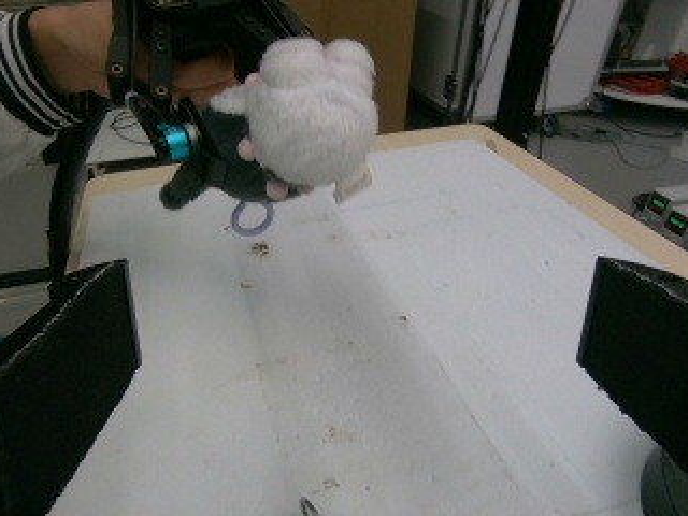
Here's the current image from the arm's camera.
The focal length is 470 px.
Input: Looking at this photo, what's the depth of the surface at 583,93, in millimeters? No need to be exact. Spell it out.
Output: two thousand three hundred ninety-eight millimetres
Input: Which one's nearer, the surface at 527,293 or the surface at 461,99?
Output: the surface at 527,293
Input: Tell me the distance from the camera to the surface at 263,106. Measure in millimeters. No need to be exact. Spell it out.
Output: one hundred sixty-eight millimetres
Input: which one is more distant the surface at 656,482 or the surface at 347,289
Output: the surface at 347,289
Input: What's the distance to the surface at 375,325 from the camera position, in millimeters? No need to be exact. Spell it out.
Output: three hundred sixty-seven millimetres
